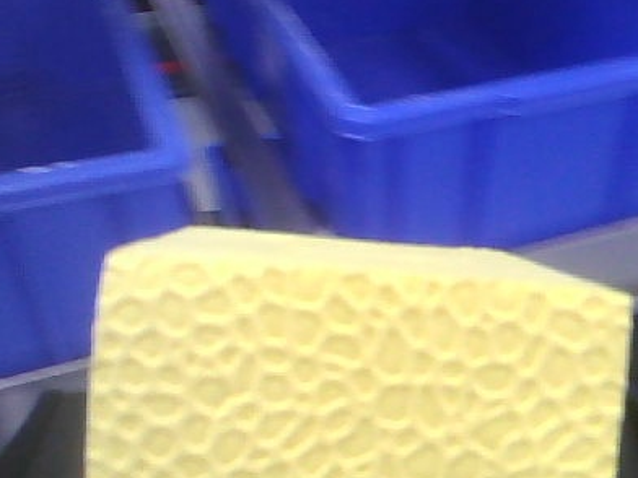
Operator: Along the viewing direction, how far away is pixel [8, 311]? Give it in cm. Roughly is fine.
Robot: roughly 55 cm
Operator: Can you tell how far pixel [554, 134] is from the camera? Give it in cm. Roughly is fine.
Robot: roughly 60 cm
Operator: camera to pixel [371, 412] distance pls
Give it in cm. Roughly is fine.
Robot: roughly 9 cm
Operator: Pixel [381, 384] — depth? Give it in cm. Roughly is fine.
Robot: roughly 9 cm
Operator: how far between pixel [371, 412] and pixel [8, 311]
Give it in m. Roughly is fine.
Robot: roughly 0.51 m
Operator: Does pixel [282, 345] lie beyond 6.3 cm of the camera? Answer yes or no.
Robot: yes
